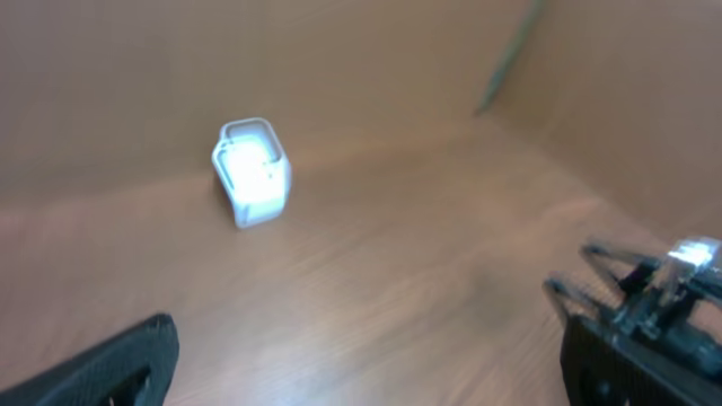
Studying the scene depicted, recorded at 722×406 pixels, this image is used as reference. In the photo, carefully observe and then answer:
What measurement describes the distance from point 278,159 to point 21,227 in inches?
14.60

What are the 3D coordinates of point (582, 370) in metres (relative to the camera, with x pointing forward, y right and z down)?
(0.081, 0.049, 0.037)

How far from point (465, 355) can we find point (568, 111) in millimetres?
745

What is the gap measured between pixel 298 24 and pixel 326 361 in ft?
1.715

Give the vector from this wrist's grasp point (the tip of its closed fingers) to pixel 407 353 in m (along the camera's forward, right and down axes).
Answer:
(0.416, 0.063, 0.175)

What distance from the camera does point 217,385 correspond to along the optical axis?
0.431 m

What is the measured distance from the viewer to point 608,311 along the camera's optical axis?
37.2 cm

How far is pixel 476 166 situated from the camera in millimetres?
878

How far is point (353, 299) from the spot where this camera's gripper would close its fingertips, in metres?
0.470

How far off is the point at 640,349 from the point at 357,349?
0.468m

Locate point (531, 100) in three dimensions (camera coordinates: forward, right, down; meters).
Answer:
(1.028, 0.475, -0.292)

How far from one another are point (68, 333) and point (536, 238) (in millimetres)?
773

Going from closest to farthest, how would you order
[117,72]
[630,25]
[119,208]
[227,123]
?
[117,72] → [119,208] → [227,123] → [630,25]

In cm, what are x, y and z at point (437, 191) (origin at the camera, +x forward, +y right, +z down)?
(77.8, 15.6, -2.8)

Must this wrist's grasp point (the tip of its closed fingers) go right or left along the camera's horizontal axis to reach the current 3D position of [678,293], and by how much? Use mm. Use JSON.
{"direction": "right", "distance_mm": 302}

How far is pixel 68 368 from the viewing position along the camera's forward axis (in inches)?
2.65

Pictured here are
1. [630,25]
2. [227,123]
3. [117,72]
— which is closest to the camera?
[117,72]

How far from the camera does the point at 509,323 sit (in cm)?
58.5

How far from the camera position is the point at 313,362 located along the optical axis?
47.4 cm

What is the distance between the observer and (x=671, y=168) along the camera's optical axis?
0.810 m

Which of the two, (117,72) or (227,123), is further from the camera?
(227,123)

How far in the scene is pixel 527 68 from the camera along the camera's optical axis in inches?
39.62

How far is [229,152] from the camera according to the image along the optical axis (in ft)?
1.937

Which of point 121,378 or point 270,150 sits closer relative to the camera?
point 121,378

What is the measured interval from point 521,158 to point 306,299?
2.290 ft

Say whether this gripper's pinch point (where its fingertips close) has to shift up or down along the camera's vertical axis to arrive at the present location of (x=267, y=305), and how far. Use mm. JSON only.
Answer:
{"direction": "down", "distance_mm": 108}

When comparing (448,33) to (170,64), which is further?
(448,33)
